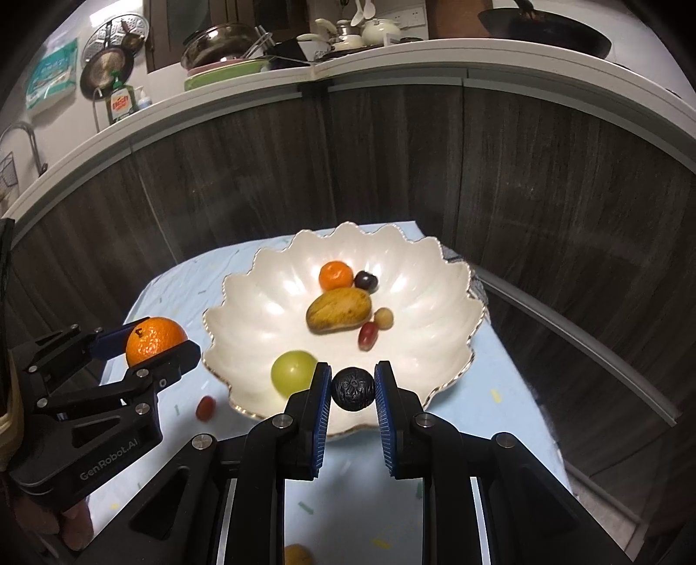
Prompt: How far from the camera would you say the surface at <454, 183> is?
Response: 0.392 meters

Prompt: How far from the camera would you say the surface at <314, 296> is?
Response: 0.352 meters

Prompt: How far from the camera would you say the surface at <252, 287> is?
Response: 0.323 meters

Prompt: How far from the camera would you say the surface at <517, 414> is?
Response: 0.201 meters

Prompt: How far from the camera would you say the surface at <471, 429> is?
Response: 0.203 meters

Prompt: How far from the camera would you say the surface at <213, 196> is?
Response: 0.493 meters

